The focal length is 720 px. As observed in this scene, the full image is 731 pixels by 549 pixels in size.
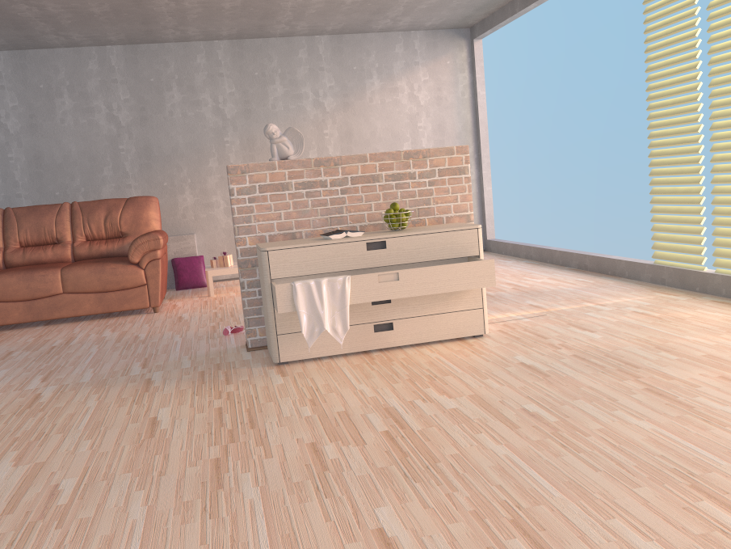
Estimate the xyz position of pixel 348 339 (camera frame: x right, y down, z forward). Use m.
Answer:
(-0.09, 0.34, 3.74)

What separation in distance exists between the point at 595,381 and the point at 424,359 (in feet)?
2.93

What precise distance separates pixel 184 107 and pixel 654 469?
20.9 feet

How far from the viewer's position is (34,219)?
6.23 metres

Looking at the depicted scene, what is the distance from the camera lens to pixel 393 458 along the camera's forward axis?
2308mm

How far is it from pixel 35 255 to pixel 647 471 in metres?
5.51

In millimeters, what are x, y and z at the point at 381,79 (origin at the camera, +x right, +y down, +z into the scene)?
(175, -2104, 7765)

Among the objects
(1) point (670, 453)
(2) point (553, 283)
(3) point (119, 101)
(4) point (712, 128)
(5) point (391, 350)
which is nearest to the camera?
(1) point (670, 453)

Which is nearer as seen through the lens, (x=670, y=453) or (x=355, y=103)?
(x=670, y=453)

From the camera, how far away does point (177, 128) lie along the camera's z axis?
737 centimetres

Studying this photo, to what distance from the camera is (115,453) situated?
259 centimetres

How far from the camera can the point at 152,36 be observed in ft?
22.8

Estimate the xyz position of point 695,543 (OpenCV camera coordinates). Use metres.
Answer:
(0.76, 0.62, 1.64)

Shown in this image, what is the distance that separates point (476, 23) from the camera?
770cm

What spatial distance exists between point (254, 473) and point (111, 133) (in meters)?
5.79

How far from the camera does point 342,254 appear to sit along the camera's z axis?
145 inches

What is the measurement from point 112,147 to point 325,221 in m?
4.04

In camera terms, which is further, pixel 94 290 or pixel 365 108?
pixel 365 108

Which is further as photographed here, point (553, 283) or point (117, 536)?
point (553, 283)

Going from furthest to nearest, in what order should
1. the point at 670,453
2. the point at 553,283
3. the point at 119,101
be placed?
the point at 119,101 → the point at 553,283 → the point at 670,453

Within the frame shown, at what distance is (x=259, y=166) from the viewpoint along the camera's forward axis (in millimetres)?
3998

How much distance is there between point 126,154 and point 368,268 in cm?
448

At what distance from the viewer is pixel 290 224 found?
4.07 m
